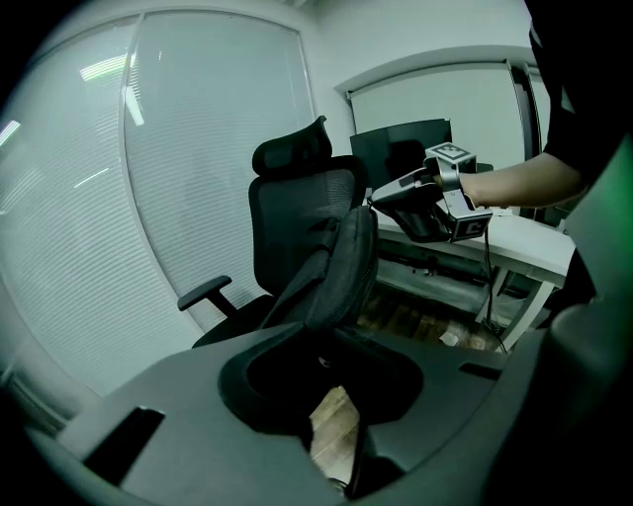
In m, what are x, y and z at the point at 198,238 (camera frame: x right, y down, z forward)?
(-0.621, -0.061, 0.669)

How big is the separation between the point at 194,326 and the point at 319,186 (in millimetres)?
1034

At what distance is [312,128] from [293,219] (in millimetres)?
314

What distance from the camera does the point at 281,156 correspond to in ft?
1.675

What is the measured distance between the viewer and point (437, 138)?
21.36 inches

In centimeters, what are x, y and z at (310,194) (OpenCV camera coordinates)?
(-2.1, -18.6, 47.9)

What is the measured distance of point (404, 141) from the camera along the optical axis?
681mm

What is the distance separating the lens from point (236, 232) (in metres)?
0.807

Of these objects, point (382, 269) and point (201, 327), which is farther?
point (382, 269)

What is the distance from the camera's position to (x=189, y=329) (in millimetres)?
682

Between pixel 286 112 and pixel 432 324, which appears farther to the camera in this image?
pixel 432 324

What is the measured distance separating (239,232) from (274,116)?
2.599 feet

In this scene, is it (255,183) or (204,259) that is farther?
(204,259)

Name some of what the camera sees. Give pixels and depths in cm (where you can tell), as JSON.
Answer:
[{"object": "black office chair", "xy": [297, 187], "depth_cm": 50.5}, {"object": "black bag", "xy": [341, 266]}]

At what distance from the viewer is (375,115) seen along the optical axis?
993 millimetres

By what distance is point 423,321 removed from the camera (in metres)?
0.971

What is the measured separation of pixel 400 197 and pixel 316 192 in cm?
29.6

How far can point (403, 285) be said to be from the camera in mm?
1299
